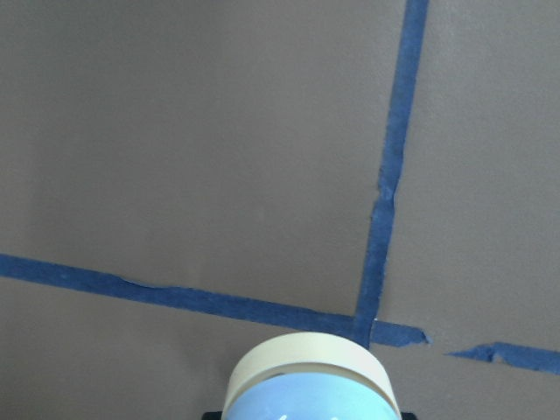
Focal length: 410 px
The camera is separated from point (498, 405) by 18.2 cm.
In camera coordinates, point (139, 21) has a depth of 18.3 cm.
Point (410, 74) appears at a camera distance of 18.3 cm.
Relative to the camera, point (90, 275) sits at a depth of 18.3 cm.
Relative to the camera, point (513, 73) sits at a depth of 18.3 cm.
From where the picture was taken, point (527, 396) is about 18.2 cm away.
In this image, the depth of point (206, 152) is roughly 18.3 cm.
A straight line from point (527, 396) to point (206, 152) would be 18.1 cm long.
